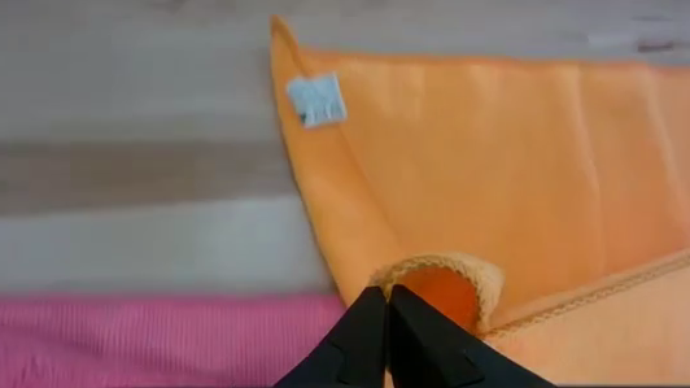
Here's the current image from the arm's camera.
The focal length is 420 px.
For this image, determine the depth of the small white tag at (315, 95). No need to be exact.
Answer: That's 20 cm.
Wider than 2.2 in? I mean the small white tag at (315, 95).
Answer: No.
